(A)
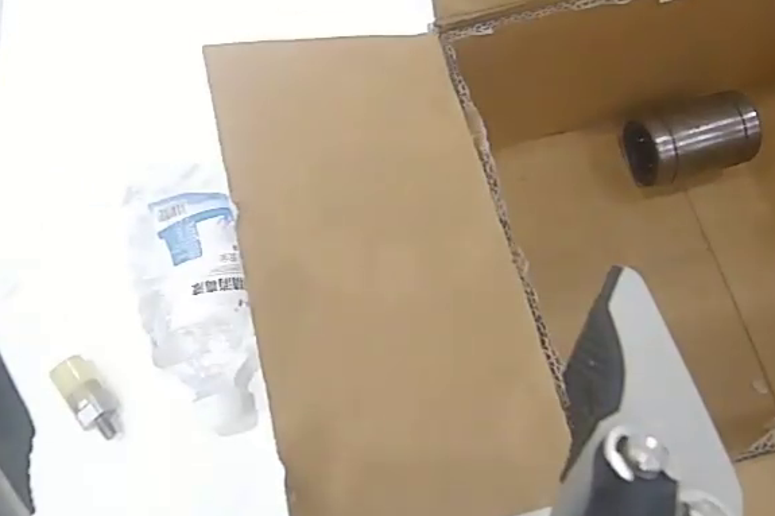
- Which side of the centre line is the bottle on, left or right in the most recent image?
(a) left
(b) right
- (a)
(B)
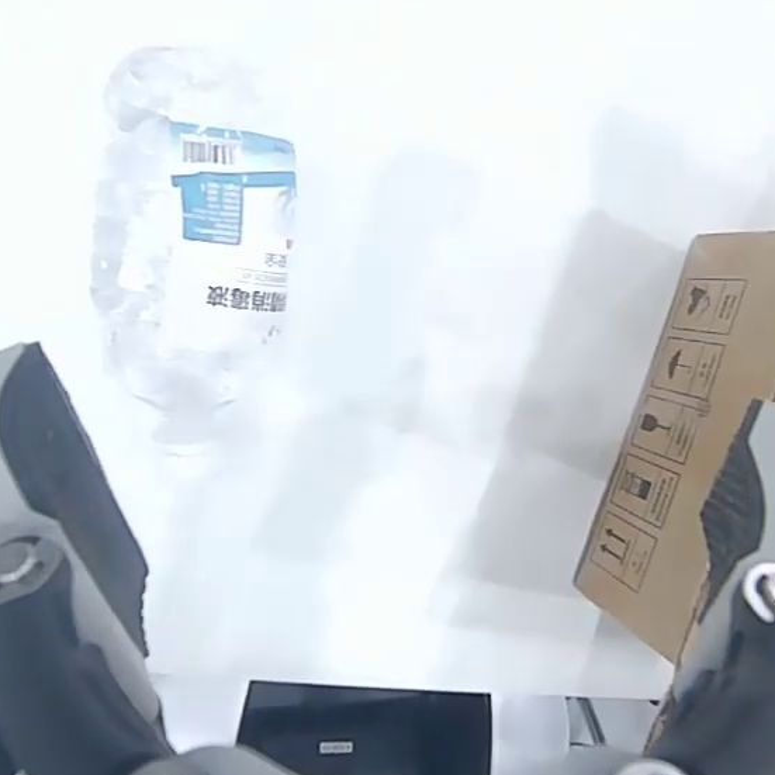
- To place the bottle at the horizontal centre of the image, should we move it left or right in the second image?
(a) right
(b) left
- (a)
